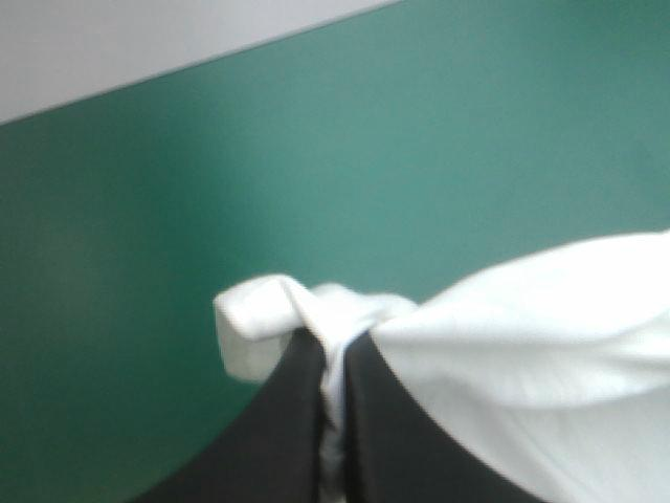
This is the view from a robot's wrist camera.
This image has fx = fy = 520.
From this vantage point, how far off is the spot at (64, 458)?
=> 39.4 cm
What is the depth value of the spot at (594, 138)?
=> 46.4 cm
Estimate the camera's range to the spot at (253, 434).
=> 7.4 cm
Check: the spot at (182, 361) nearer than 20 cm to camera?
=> no
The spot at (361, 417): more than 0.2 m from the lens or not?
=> no
